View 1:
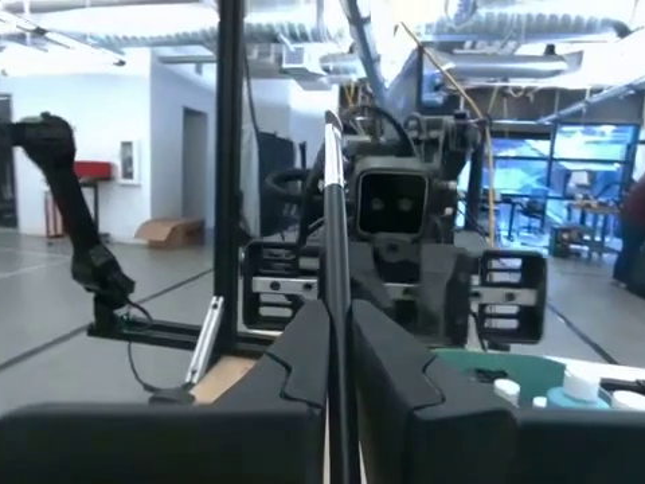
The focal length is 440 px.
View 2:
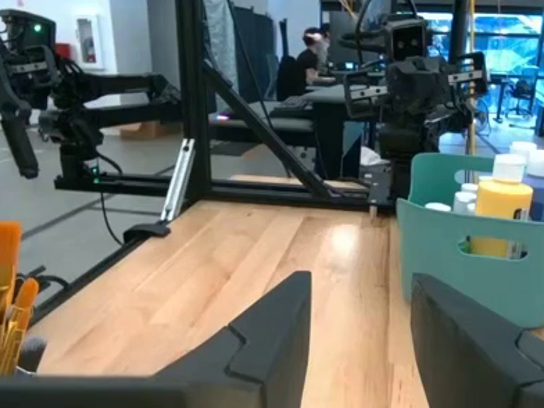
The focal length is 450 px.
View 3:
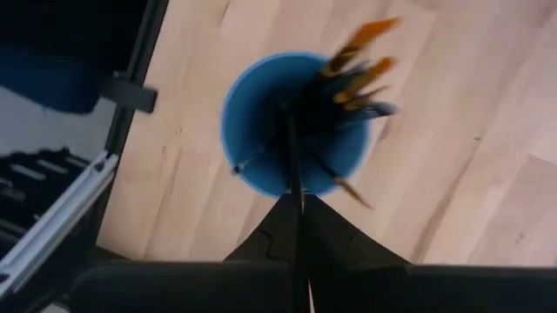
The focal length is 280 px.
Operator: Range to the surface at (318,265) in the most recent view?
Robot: Around 0.08 meters
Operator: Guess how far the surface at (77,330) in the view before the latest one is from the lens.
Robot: Around 0.44 meters
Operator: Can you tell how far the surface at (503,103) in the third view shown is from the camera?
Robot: Around 0.27 meters
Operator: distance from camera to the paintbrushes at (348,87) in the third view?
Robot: Around 0.15 meters
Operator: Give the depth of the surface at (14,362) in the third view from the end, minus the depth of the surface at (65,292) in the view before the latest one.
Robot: 1.88 meters
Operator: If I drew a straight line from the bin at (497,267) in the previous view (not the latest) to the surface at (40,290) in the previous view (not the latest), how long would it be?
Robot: Around 0.44 meters
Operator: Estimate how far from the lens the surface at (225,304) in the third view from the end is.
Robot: Around 0.75 meters
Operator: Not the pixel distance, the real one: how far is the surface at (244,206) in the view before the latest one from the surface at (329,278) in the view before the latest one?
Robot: Around 0.29 meters
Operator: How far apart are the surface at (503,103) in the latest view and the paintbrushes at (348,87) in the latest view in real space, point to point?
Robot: Around 0.22 meters
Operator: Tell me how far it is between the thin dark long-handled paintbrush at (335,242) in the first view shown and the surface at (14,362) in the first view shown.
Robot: Around 2.96 meters
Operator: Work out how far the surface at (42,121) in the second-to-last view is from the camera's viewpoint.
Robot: Around 0.83 meters
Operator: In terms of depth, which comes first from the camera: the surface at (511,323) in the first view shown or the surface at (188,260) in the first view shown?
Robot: The surface at (511,323) in the first view shown
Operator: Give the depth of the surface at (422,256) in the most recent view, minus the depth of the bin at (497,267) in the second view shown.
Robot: -0.09 meters
